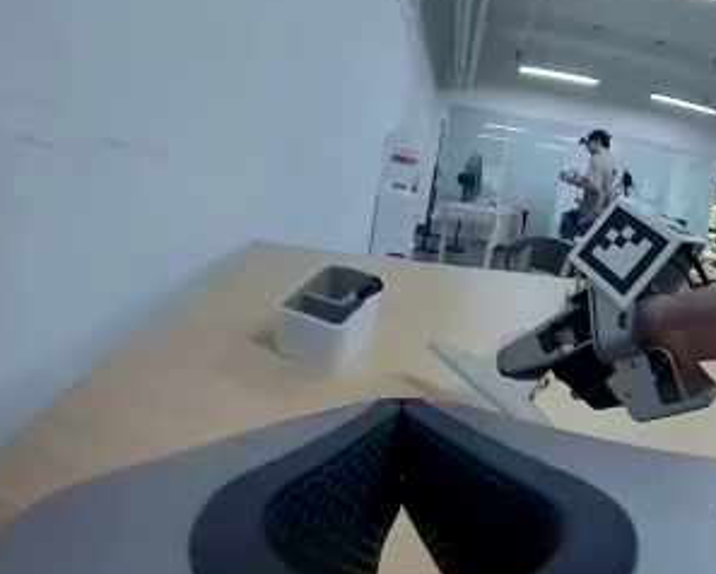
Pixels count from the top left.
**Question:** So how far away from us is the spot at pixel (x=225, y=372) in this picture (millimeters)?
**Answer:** 397 mm

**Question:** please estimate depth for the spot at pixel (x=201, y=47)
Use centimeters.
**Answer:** 61.8 cm

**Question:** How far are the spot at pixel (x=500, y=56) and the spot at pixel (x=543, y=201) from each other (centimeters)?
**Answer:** 221.6 cm

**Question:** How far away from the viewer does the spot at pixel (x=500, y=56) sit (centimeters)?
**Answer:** 429.0 cm

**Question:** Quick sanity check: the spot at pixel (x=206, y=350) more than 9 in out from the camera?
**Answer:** Yes

